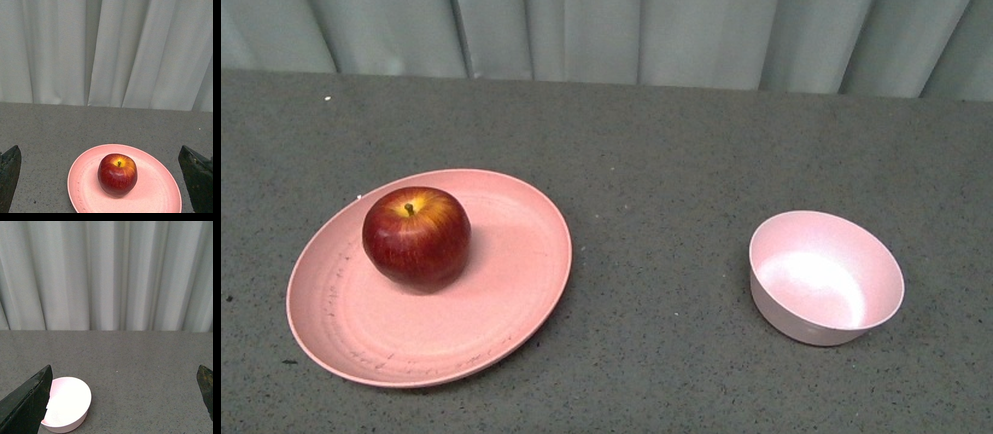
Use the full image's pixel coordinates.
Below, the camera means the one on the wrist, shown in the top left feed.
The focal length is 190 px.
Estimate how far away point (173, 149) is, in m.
0.53
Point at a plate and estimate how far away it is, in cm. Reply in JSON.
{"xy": [152, 200], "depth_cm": 38.4}
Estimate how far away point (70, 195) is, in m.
0.36
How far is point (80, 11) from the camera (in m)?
0.53
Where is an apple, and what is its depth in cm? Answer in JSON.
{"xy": [117, 174], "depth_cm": 34.9}
